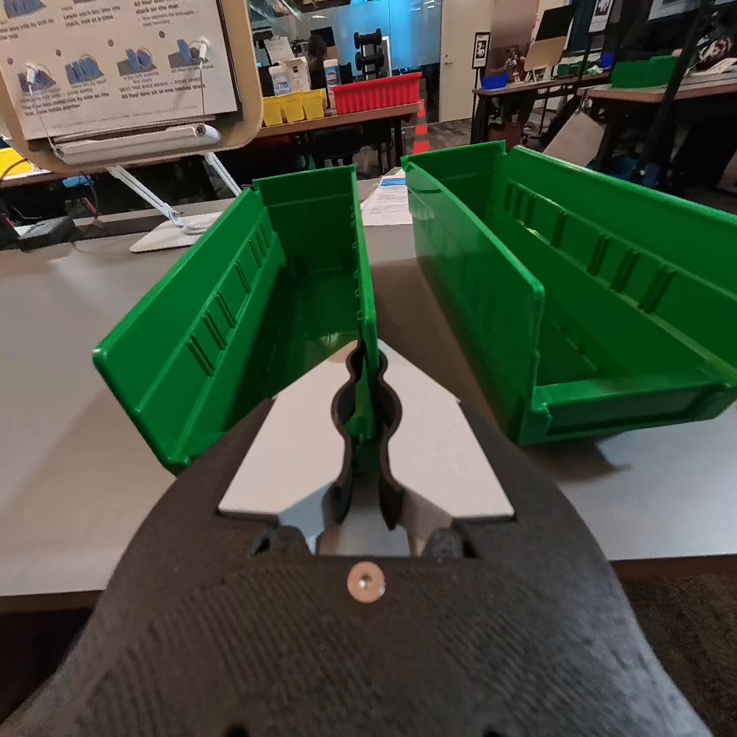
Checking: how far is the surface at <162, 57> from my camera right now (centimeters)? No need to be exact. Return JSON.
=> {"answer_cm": 37}
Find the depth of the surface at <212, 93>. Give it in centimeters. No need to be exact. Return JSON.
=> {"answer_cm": 38}
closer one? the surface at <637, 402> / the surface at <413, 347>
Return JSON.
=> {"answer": "surface at <637, 402>"}
